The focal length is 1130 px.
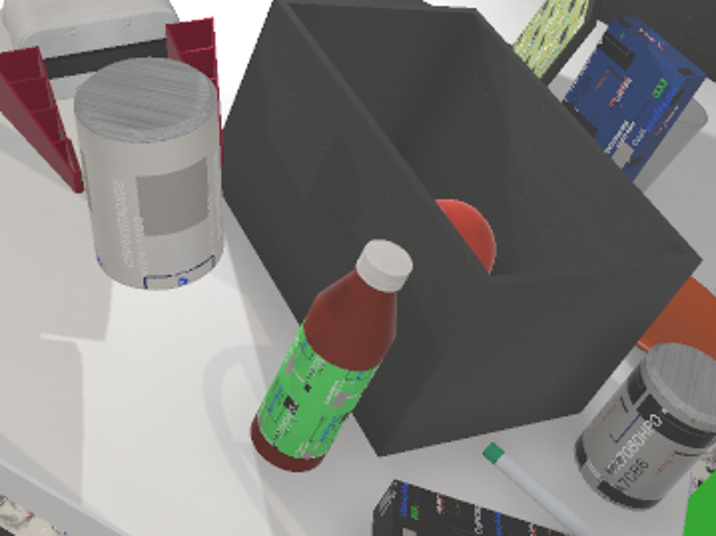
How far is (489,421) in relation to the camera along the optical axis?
2.711 ft

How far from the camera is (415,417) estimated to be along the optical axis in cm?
76.3

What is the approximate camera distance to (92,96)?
22.59 inches

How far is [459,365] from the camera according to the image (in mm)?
737

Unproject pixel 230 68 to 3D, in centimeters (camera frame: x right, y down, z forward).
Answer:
(-12.1, -18.8, 106.8)

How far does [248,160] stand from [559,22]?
0.368 m

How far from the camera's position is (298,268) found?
2.762ft

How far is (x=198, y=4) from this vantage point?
113.1 centimetres

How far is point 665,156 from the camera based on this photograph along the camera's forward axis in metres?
1.119

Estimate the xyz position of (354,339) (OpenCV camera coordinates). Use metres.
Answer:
(-0.002, 0.042, 0.666)

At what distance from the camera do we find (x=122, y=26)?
0.692 metres

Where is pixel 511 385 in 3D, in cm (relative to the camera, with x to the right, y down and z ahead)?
(10.7, 8.2, 79.8)

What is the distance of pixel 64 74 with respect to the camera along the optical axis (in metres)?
0.692

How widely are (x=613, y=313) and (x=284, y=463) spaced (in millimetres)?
249
